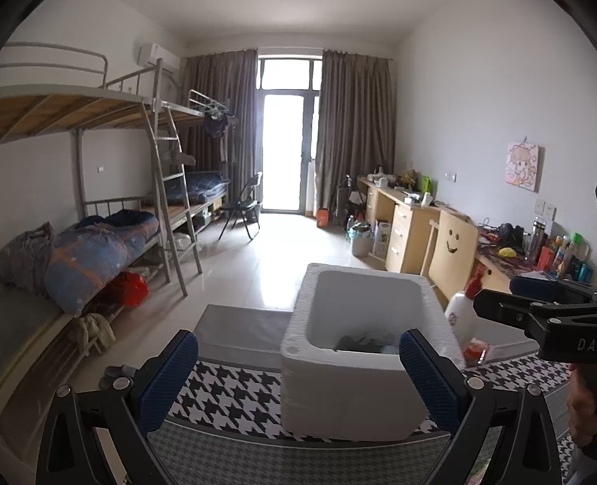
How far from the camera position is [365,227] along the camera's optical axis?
2.556 metres

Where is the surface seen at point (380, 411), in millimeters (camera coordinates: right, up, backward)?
(84, -171, -195)

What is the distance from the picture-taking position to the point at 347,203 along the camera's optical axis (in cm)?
318.4

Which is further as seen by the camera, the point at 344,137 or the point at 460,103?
the point at 344,137

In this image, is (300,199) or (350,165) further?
(300,199)

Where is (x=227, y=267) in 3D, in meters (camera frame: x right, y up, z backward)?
(-0.655, -0.229, -2.197)

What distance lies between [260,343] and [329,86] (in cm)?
373.6

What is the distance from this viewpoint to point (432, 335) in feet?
0.731

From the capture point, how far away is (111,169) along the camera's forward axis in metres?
2.029

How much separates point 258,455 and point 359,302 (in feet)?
0.817

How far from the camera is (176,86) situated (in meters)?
2.970

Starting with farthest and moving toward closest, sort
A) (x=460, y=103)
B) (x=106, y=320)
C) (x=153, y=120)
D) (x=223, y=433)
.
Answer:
(x=460, y=103) → (x=153, y=120) → (x=106, y=320) → (x=223, y=433)

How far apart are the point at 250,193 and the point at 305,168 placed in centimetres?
100.9

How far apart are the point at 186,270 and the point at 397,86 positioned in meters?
3.829

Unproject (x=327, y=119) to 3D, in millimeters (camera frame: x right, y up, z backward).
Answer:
(427, 1835, -3303)

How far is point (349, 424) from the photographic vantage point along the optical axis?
0.694 feet

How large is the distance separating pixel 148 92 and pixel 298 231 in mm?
2862

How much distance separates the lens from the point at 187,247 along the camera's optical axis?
1.961 m

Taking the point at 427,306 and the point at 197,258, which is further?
the point at 197,258

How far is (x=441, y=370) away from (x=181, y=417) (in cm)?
33.2

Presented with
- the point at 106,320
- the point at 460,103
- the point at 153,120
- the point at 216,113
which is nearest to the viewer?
the point at 106,320

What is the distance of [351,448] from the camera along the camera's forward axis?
0.219 meters

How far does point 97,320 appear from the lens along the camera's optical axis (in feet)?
3.504
